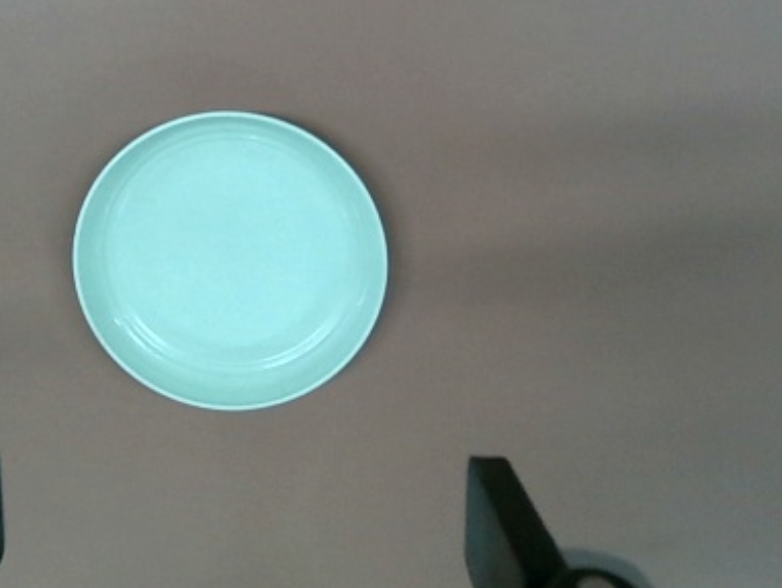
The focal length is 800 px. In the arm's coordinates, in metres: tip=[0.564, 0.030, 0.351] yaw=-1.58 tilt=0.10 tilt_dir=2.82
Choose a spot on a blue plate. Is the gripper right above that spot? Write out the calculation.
Blue plate: pixel (232, 255)
Spot straight below the gripper: (288, 165)
Gap right in the image ≈ -0.037 m
Gap up in the image ≈ -0.060 m
Image right, in the arm's axes = (cos(yaw), sin(yaw)) = (cos(-1.58), sin(-1.58)) = (-0.009, -1.000)
Image up, in the arm's axes = (-sin(yaw), cos(yaw)) = (1.000, -0.009)
Move = gap right × image right + gap up × image up = -0.037 × (-0.009, -1.000) + (-0.060) × (1.000, -0.009) = (-0.060, 0.038) m
Target = tip + move = (0.564, 0.030) + (-0.060, 0.038) = (0.504, 0.068) m
Length of the move = √((-0.060)² + 0.038²) = 0.071 m
Lined up (within 0.02 m)? 0.071 ≥ 0.02, so no
